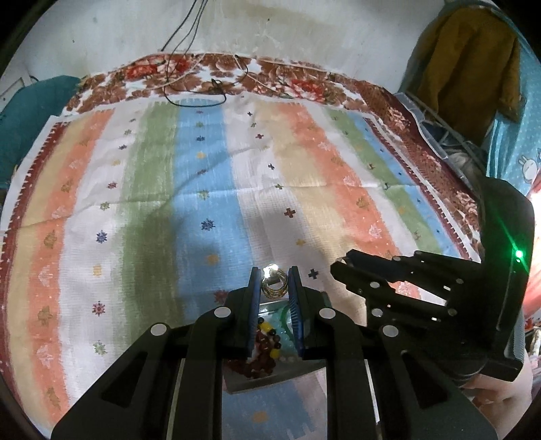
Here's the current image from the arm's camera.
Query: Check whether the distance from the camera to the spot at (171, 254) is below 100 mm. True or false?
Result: False
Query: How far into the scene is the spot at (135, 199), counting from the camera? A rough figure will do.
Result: Approximately 305 mm
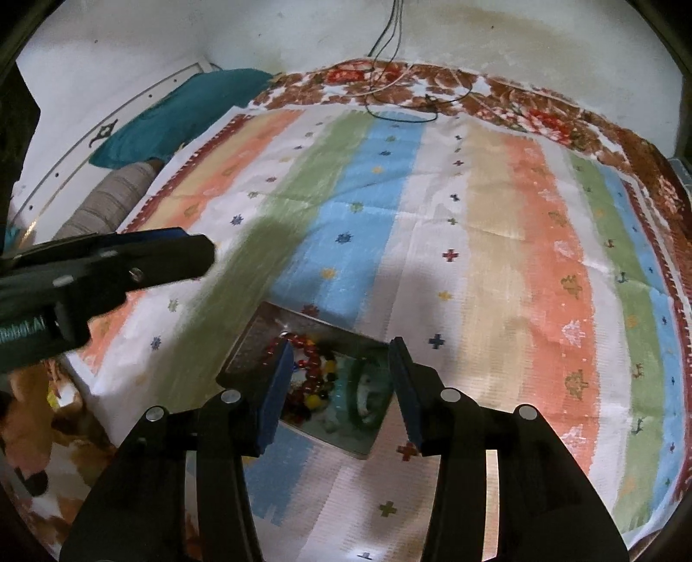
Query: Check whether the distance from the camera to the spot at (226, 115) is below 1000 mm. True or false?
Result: True
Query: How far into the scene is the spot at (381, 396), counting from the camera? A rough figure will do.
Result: Approximately 235 mm
